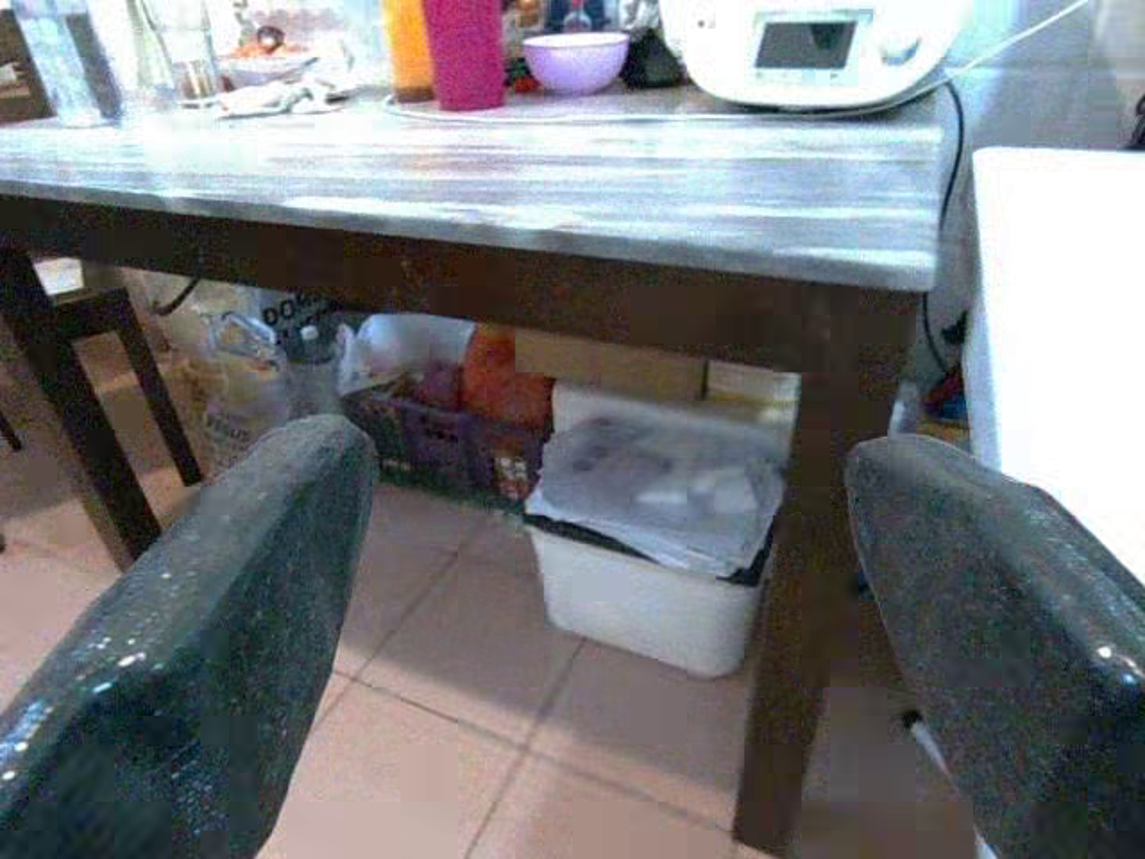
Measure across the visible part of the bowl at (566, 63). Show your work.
Real size ≈ 11.8 cm
Edge pixels: (528, 63), (623, 63)
Size in pixels = 623 − 528 = 95 px
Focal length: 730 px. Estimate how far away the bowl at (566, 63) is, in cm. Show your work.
Distance = focal length × real size / size in pixels = 730 × 11.8 / 95 = 90.7 cm
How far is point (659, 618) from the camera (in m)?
0.953
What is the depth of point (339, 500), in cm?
8.6
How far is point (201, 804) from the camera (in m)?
0.061
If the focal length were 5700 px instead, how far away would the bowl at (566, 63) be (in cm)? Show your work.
Distance = focal length × real size / size in pixels = 5700 × 11.8 / 95 = 708.0 cm
